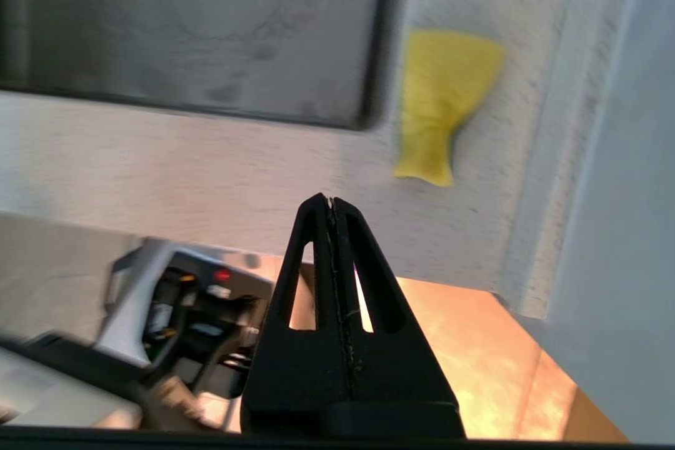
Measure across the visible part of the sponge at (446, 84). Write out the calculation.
Actual size ≈ 10.4 cm
Edge pixels: (425, 180), (459, 31)
Size in pixels = √((459 - 425)² + (180 - 31)²) = 153 px
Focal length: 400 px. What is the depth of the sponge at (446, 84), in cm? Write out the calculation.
Depth = focal length × actual size / size in pixels = 400 × 10.4 / 153 = 27.2 cm
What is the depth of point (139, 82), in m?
0.532
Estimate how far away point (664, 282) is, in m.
0.173
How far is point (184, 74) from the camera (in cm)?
51.9
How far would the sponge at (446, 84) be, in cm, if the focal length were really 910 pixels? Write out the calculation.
Depth = focal length × actual size / size in pixels = 910 × 10.4 / 153 = 61.9 cm
